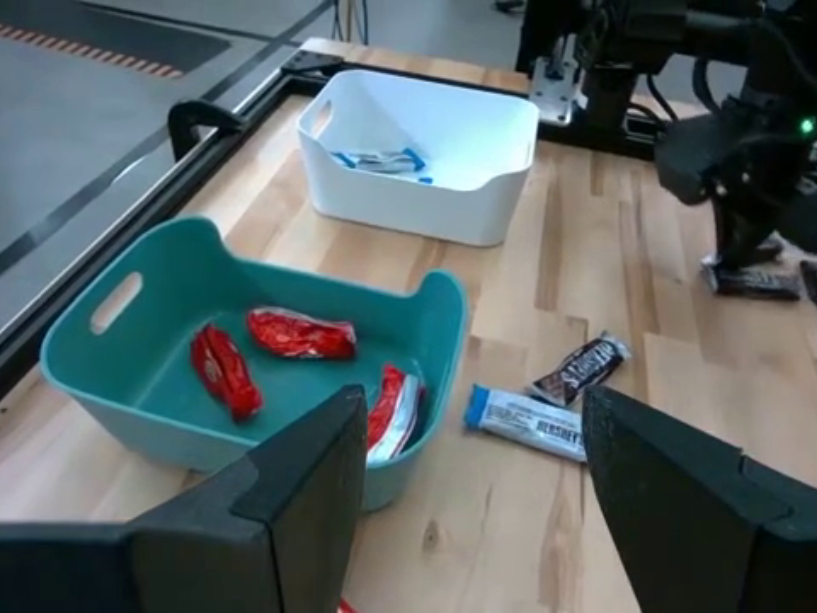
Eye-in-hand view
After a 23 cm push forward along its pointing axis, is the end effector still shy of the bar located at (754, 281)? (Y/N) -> Y
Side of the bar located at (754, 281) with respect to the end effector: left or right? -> right
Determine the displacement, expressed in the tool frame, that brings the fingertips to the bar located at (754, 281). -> 26.7 cm right, 8.0 cm down and 35.0 cm forward
